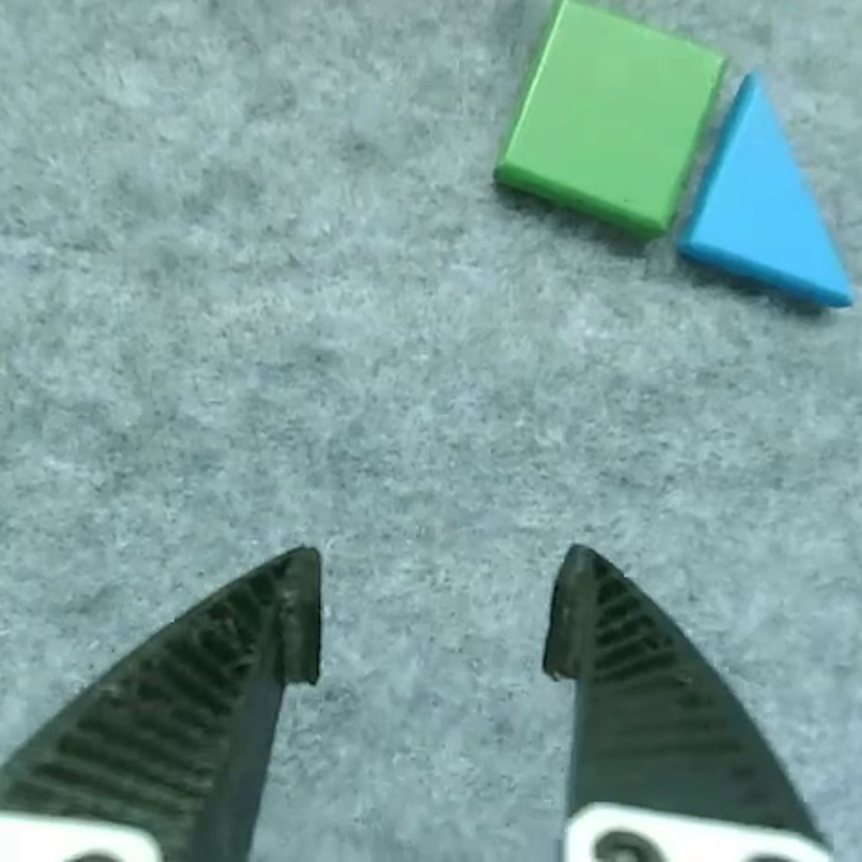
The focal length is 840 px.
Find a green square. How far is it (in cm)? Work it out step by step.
Location: (619, 98)
Endpoints: (577, 209), (645, 27)
Size in pixels = √((645 − 577)² + (209 − 27)²) = 194 px
Real size ≈ 3.8 cm
Depth = focal length × real size ÷ size in pixels = 840 × 3.8 ÷ 194 = 16.5 cm
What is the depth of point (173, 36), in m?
0.173
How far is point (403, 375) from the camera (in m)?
0.172
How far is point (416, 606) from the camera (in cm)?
17.2
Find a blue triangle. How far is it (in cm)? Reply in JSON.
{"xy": [756, 225], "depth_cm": 16.8}
